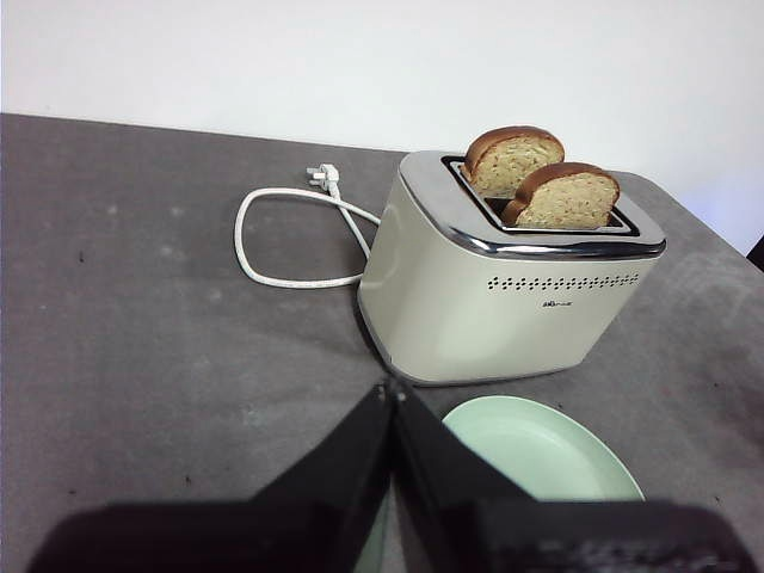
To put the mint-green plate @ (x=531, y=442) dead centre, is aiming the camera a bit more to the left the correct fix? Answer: no
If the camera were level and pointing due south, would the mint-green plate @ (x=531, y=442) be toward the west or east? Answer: west
